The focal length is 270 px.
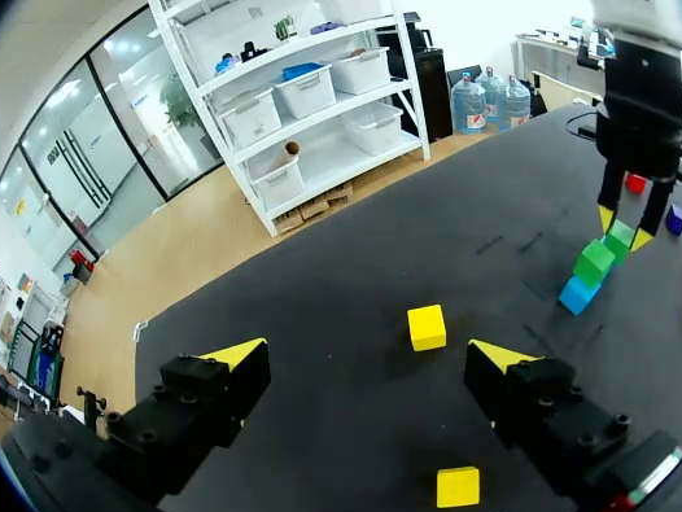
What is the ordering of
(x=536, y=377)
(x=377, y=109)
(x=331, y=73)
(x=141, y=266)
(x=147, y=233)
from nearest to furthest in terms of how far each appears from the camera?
(x=536, y=377) < (x=331, y=73) < (x=377, y=109) < (x=141, y=266) < (x=147, y=233)

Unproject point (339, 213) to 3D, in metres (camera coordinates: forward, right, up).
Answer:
(0.396, -0.003, 0.062)

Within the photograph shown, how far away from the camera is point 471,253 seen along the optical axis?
282 mm

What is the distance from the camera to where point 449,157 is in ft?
1.348

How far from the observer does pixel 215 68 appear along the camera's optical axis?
3.562 ft

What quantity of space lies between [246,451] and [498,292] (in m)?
0.302

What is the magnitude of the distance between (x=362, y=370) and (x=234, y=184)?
7.694 feet

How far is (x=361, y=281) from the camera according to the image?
30.6 cm

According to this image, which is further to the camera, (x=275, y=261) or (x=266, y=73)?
(x=266, y=73)

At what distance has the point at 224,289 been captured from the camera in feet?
1.204

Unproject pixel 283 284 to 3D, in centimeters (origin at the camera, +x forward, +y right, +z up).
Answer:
(33.9, -7.3, -3.6)

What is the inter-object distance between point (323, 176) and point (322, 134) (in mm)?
423

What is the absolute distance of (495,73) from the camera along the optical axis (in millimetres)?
1772

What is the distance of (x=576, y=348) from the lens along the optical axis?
0.172 meters

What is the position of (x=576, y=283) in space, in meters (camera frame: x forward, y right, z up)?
(0.184, 0.218, -0.029)

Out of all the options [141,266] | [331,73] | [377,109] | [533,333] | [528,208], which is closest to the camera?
[533,333]

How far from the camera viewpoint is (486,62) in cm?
169.6

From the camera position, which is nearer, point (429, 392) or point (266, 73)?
point (429, 392)

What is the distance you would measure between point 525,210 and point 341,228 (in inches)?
9.92

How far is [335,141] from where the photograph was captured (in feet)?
5.843

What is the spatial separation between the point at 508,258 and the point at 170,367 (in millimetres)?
308

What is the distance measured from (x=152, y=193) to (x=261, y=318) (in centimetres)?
298.4

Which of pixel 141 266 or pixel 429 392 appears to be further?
pixel 141 266
